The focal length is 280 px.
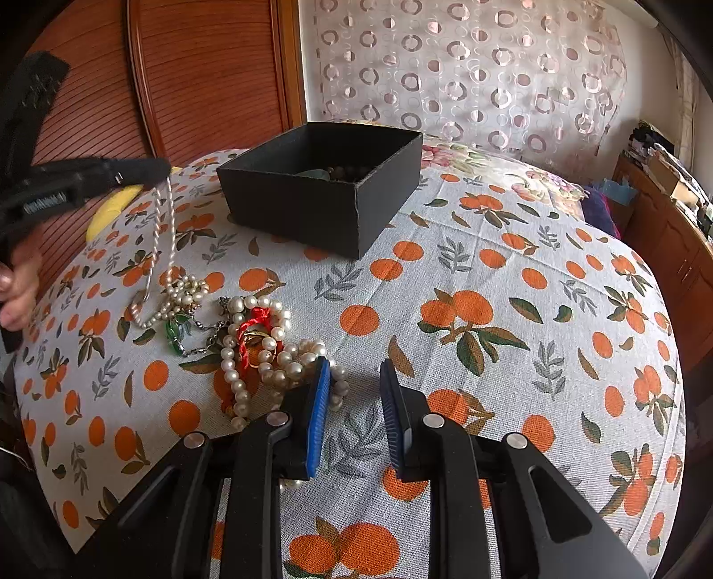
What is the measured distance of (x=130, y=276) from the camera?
0.190 meters

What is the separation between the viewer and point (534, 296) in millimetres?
156

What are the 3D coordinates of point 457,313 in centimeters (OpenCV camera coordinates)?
(5.9, 0.7, 15.1)

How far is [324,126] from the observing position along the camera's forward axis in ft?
0.783

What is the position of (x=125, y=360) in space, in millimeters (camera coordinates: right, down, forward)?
(-156, 41, 134)

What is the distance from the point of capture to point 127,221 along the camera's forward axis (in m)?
0.266

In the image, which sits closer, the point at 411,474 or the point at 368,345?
the point at 411,474

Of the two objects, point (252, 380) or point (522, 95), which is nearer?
point (252, 380)

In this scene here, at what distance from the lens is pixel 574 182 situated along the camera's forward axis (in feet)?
4.569

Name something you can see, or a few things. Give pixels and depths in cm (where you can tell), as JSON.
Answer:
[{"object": "pearl necklace", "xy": [186, 293]}, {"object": "black box", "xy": [321, 187], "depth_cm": 14.8}]

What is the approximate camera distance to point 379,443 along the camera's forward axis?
108 millimetres

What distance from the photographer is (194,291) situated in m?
0.168

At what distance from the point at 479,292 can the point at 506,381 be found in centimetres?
6.0

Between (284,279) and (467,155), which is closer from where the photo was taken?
(284,279)

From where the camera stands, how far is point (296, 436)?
0.241 ft

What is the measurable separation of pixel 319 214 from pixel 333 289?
48 mm

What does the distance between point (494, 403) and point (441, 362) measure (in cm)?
3.5

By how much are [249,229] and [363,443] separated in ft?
0.614
